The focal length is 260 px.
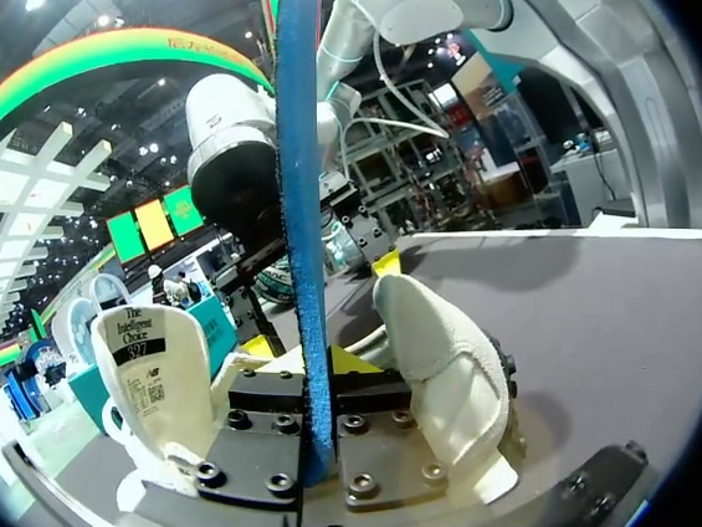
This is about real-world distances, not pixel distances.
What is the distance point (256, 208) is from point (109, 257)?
8.119 metres

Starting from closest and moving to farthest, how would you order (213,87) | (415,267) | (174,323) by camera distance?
(174,323) → (213,87) → (415,267)

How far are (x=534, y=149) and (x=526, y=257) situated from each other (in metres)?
2.101

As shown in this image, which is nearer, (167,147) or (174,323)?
(174,323)

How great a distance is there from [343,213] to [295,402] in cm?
14.0

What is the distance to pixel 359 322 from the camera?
1.338 feet

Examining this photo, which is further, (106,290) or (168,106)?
(106,290)

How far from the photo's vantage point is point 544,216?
6.545ft

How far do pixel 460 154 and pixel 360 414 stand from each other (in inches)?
116.95

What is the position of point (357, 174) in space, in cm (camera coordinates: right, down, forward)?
(6.4, -81.7, 233.4)

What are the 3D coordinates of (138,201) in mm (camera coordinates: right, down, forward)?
(-5696, -1607, 5242)

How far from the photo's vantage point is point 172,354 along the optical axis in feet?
0.361

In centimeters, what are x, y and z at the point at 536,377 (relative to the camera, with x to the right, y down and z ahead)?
(13.0, 8.0, 13.7)

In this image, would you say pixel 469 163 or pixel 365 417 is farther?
pixel 469 163

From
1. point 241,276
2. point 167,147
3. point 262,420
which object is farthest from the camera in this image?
point 167,147

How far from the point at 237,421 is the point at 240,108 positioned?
26.5 cm

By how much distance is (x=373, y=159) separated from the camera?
92.22 inches

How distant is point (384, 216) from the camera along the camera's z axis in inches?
95.66

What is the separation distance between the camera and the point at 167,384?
102 mm

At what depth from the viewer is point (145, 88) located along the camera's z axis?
2.886 meters

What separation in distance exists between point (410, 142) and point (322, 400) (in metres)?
2.642

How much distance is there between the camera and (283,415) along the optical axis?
0.067 m

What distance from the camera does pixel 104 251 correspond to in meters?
4.938
